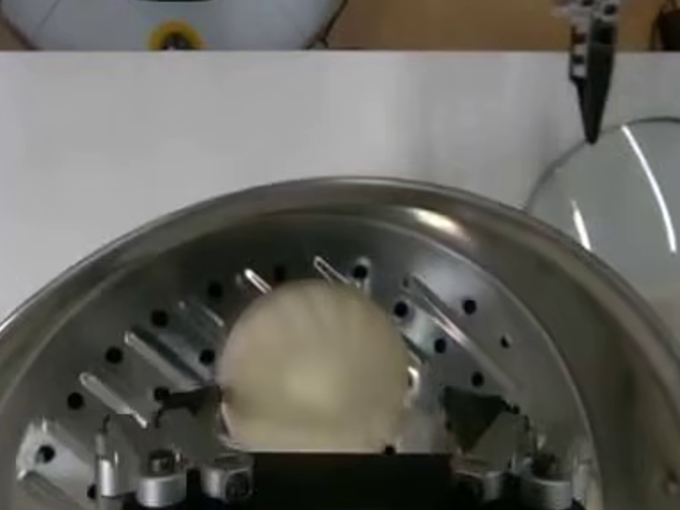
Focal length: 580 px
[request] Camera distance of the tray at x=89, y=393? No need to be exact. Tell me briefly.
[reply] About 0.22 m from the camera.
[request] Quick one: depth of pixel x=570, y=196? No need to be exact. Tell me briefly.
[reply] Roughly 0.45 m from the viewpoint.
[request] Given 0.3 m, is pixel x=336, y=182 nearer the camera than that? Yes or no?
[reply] yes
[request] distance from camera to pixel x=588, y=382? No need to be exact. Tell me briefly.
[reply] It's about 0.27 m away.
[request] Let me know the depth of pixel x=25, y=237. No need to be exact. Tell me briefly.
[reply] Close to 0.35 m.
